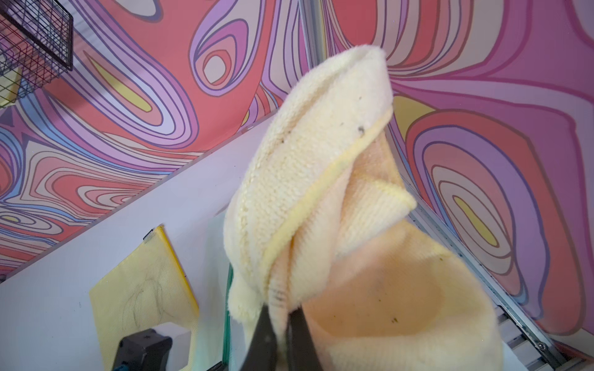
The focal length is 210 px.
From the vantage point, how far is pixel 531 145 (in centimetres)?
22.7

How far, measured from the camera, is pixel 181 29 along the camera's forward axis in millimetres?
445

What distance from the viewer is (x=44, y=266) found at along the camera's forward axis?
625 millimetres

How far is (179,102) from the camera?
1.799ft

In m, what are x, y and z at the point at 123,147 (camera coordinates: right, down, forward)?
(-0.447, -0.098, 0.566)

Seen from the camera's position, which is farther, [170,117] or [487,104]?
[170,117]

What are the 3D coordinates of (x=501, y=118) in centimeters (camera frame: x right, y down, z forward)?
(24.9, -7.3, 24.1)

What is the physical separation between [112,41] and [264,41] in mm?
324

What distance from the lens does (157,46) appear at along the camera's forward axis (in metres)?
0.449

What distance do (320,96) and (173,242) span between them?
1.940 feet

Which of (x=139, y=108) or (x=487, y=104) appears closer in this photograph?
(x=487, y=104)

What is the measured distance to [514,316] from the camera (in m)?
0.363

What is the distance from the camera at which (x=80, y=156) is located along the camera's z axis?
0.535 meters

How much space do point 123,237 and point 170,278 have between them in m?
0.217

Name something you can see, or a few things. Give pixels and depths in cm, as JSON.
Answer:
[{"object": "yellow cloth", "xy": [321, 176], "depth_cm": 7.6}]

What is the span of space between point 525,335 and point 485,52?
0.428m

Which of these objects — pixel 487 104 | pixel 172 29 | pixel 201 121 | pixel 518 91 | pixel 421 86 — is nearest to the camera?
pixel 518 91

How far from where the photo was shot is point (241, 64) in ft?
1.801
